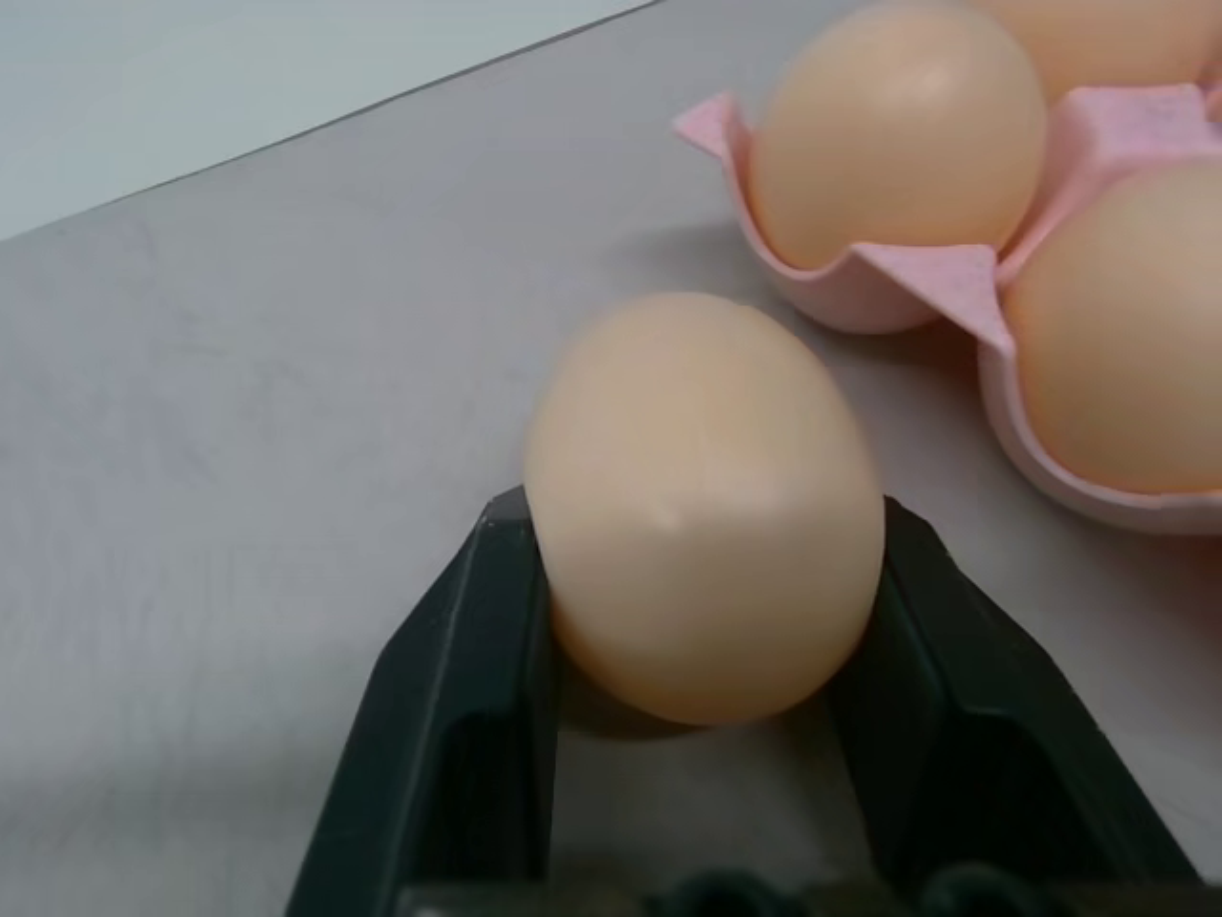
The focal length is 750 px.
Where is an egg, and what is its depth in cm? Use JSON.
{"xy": [705, 509], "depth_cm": 6.5}
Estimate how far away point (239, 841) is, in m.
0.076
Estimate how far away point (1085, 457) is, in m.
0.077
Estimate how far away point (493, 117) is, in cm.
14.4
